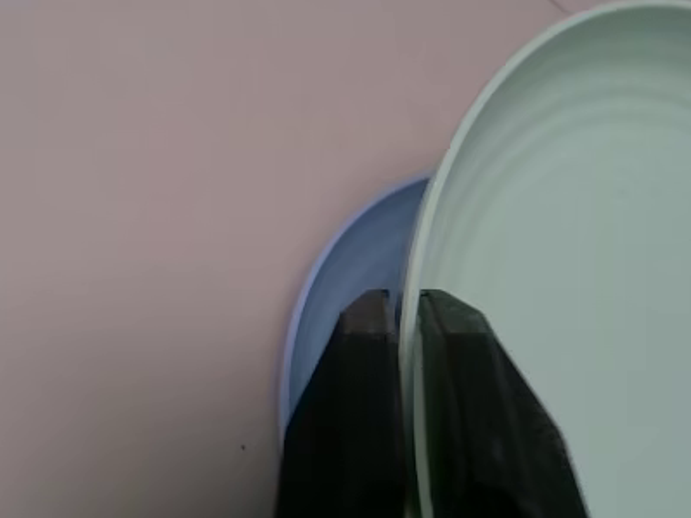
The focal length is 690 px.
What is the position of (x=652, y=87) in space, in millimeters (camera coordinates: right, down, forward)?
(75, -42, 165)

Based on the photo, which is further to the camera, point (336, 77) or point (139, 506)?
point (336, 77)

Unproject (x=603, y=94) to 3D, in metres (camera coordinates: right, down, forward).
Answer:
(0.061, -0.039, 0.159)

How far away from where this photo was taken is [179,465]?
0.594 ft

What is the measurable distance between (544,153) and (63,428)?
138mm

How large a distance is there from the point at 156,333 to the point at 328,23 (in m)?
0.170

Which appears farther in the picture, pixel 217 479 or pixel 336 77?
pixel 336 77

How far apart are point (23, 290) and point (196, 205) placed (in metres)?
0.060

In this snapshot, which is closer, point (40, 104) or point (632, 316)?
point (632, 316)

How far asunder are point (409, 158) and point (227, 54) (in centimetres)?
8.4

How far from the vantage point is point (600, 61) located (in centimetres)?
15.6

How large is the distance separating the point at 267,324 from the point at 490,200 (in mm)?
92

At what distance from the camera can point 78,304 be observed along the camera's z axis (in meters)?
0.194

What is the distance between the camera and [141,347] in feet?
0.638

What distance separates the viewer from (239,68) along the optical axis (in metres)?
0.267

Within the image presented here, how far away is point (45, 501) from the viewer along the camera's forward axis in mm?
166

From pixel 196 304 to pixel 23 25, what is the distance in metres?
0.127

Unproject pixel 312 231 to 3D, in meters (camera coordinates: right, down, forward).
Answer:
(-0.011, -0.010, 0.237)

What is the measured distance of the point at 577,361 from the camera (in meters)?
0.152

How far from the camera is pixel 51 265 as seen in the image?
0.198 meters

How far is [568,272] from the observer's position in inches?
6.09

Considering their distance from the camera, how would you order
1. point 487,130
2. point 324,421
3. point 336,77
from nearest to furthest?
point 324,421, point 487,130, point 336,77

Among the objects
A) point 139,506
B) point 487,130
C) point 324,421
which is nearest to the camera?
point 324,421
